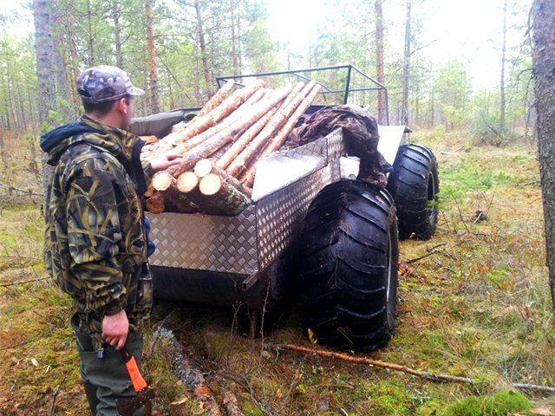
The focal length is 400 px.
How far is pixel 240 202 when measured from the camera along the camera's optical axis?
2246mm

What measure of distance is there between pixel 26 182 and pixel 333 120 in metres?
13.2

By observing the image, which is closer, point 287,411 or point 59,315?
point 287,411

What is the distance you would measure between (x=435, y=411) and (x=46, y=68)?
308 inches

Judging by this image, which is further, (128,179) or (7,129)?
(7,129)

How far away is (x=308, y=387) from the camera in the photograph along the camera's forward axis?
271 cm

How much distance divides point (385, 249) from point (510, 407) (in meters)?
1.18

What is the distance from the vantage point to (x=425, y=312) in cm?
371

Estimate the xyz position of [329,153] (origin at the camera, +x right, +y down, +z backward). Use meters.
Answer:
(0.36, -0.38, -2.81)

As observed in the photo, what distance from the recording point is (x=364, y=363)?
2.91 meters

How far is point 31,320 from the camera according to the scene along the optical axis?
372cm

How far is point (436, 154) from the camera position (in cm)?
1761

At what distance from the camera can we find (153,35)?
12.5 m

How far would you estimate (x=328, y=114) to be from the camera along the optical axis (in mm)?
3236

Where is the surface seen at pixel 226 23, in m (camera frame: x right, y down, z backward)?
(-3.02, -10.97, -23.92)

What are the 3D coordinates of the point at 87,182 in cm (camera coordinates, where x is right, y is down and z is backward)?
(-81, -11, -172)

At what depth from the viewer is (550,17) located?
254cm

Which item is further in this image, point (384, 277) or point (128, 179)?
point (384, 277)

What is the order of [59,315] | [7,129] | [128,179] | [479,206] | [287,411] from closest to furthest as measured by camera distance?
[128,179] < [287,411] < [59,315] < [479,206] < [7,129]

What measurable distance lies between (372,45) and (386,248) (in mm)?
25771

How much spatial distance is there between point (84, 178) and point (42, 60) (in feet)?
22.4

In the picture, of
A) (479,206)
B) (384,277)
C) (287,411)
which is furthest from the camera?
(479,206)

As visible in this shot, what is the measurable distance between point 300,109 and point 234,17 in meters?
20.8
